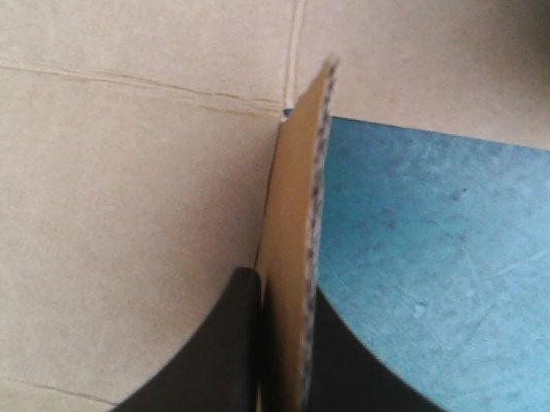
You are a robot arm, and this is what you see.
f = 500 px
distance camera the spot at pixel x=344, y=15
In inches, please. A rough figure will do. around 6 in
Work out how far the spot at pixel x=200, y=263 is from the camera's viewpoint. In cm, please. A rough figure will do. around 17 cm
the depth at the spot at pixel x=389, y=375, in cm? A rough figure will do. around 8 cm
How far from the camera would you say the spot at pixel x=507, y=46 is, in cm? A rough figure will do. around 14 cm
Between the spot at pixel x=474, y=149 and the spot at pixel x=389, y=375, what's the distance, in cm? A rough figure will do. around 9 cm
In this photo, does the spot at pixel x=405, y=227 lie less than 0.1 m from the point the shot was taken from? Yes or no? no
